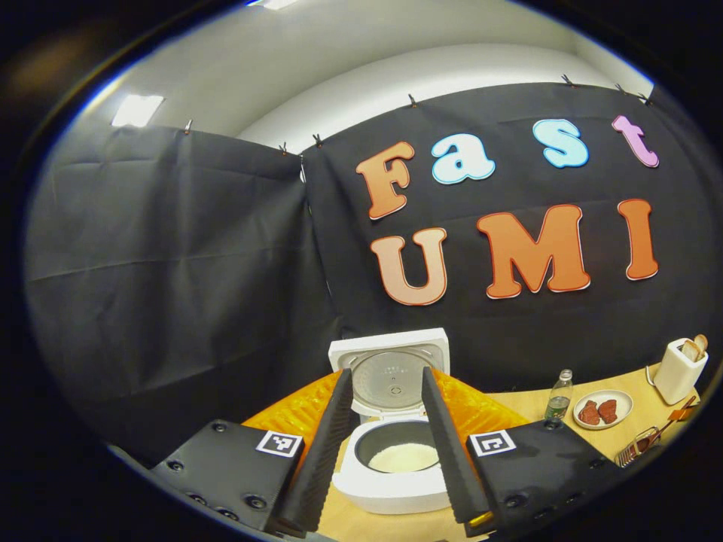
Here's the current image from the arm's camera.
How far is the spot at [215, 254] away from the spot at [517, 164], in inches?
Straight line: 43.7 inches.

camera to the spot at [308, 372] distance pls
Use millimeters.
Estimated at 924 millimeters.

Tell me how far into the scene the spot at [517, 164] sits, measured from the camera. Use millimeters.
The camera is 609 millimeters from the spot at [517, 164].

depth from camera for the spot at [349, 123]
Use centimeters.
The spot at [349, 123] sits about 119.7 centimeters away.

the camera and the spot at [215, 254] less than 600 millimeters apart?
Nope.

